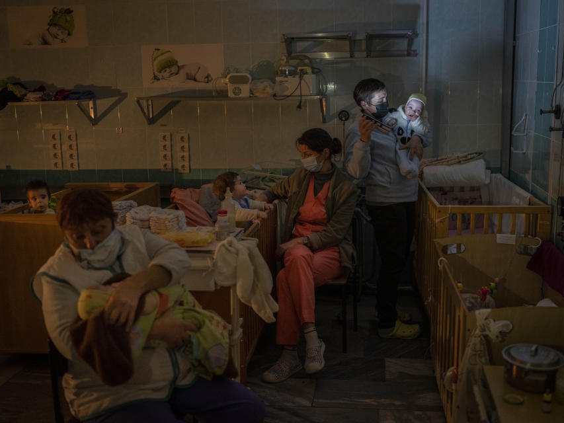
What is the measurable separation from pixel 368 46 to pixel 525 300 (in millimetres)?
2239

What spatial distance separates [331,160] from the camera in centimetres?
417

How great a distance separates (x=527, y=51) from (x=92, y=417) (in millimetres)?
3503

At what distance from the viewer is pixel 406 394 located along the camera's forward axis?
3.46m

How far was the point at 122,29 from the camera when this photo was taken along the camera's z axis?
512 cm

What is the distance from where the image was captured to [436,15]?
4839 mm

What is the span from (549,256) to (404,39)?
222 centimetres

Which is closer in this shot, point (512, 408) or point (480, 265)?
point (512, 408)

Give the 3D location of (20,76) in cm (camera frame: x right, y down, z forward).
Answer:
(-209, -108, 525)

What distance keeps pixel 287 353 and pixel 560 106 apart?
1.97 metres

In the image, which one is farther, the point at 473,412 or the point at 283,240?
the point at 283,240

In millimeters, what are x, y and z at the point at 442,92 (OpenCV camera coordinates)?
(1188, -886, 4905)

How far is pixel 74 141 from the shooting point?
5328 millimetres

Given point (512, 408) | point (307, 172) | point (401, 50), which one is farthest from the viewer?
point (401, 50)

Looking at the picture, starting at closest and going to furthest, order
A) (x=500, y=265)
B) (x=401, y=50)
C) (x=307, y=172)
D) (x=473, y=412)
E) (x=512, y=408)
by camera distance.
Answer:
(x=512, y=408), (x=473, y=412), (x=500, y=265), (x=307, y=172), (x=401, y=50)

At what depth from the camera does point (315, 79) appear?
16.0 ft

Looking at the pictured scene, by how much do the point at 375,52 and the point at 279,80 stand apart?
0.75 meters

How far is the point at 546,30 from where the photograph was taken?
3807mm

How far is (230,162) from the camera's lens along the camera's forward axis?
205 inches

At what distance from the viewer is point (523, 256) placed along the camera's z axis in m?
3.45

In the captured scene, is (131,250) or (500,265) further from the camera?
(500,265)

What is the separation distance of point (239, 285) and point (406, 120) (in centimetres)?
212

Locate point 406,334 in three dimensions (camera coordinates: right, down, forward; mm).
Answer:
(791, 785, 4205)
